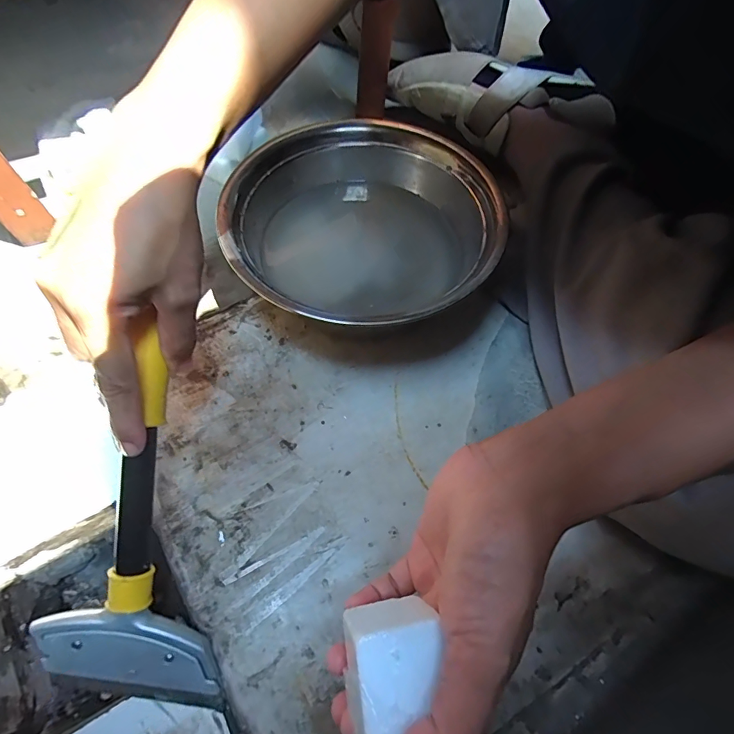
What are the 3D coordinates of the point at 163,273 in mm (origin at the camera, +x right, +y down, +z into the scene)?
(-101, -47, 218)

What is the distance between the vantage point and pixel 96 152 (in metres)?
0.419

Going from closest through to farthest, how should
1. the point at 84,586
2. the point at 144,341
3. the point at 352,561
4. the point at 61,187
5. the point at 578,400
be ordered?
the point at 578,400 < the point at 144,341 < the point at 352,561 < the point at 84,586 < the point at 61,187

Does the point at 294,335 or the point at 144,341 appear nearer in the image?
the point at 144,341

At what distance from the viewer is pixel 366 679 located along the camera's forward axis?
0.163 m

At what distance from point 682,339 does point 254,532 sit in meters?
0.299

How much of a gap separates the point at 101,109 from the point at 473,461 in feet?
1.419

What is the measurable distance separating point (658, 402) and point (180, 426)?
1.030 feet

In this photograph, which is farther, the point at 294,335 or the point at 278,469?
the point at 294,335

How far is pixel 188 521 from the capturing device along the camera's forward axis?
309mm

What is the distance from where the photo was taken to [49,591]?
0.320 m

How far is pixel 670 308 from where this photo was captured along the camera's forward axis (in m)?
0.266

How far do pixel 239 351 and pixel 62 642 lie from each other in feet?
0.722

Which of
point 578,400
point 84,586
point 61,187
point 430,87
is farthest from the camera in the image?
point 430,87

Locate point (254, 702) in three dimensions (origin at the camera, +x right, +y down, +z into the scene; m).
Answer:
(-0.067, 0.200, 0.261)

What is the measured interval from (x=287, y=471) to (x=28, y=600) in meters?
0.201

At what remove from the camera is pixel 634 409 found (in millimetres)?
195

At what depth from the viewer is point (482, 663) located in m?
0.155

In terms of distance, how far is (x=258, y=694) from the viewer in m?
0.263

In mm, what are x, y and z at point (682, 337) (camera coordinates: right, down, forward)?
(184, -17, 257)

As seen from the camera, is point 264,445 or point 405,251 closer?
point 264,445

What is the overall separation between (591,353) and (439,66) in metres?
0.371

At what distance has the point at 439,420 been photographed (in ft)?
1.161
